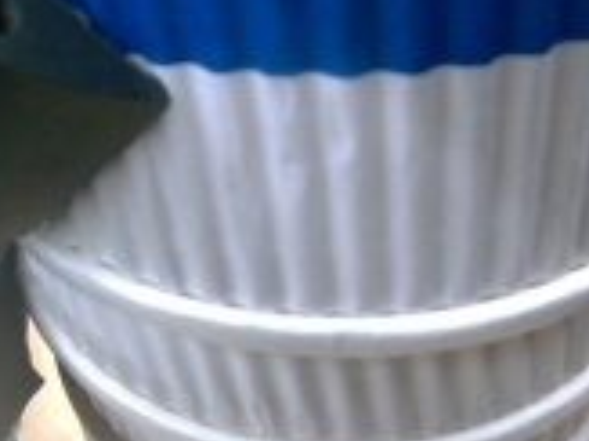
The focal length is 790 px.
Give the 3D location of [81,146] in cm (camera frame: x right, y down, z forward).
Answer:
(-1.4, -0.5, 5.0)

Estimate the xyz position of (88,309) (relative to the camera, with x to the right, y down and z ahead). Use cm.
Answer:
(-1.6, 0.7, 6.0)

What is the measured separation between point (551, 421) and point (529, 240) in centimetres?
2.0

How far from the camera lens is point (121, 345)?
6.1 centimetres

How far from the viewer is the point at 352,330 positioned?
0.171ft

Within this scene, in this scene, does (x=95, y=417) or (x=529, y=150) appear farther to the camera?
(x=95, y=417)

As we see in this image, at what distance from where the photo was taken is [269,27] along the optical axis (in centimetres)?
4.0

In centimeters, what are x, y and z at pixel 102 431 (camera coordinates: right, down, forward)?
(-1.9, 2.1, 7.6)

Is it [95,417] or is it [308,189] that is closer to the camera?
[308,189]

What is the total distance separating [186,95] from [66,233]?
0.016 meters

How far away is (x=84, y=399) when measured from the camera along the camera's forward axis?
7.6cm

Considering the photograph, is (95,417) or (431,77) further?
(95,417)

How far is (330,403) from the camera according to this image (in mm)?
58

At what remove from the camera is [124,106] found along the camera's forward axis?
0.045 meters

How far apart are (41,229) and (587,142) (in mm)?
38

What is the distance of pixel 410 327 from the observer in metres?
0.052

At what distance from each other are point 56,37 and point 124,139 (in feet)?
0.033

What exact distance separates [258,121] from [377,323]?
1.6 centimetres

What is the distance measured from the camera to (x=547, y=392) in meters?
0.063

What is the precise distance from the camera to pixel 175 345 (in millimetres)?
57
